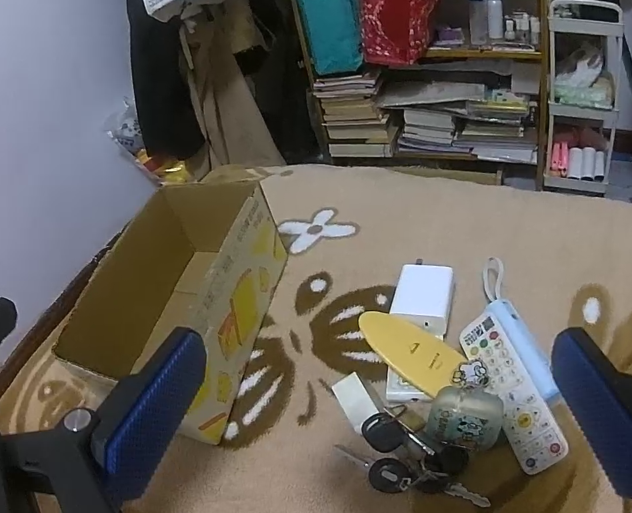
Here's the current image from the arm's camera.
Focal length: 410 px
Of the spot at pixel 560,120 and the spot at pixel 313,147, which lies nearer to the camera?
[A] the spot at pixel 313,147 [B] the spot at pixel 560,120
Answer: B
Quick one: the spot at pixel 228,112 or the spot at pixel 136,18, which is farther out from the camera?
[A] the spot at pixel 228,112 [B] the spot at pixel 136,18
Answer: A
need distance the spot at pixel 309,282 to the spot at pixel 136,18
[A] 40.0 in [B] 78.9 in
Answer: A
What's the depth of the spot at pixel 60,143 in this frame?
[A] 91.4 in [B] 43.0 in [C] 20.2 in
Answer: B
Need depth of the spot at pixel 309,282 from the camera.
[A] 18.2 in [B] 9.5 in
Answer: A
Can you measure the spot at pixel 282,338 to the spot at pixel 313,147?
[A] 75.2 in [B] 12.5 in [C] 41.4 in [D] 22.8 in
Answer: C
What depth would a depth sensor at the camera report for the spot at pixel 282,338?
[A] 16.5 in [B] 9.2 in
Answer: A
